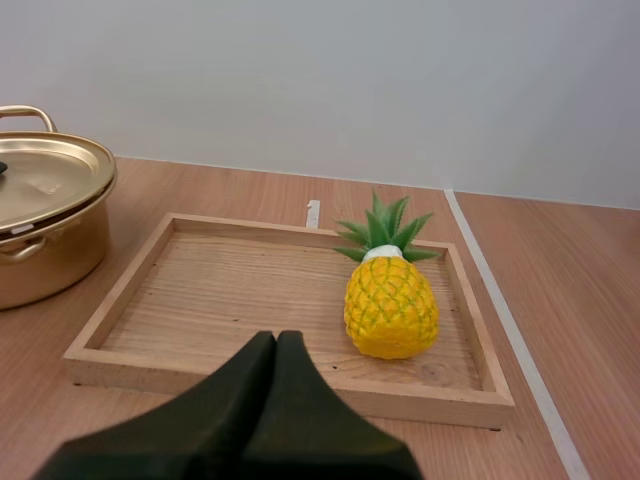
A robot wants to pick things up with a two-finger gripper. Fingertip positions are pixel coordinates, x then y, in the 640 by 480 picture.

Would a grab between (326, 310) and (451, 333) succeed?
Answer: Yes

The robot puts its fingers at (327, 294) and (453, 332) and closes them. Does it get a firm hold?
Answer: Yes

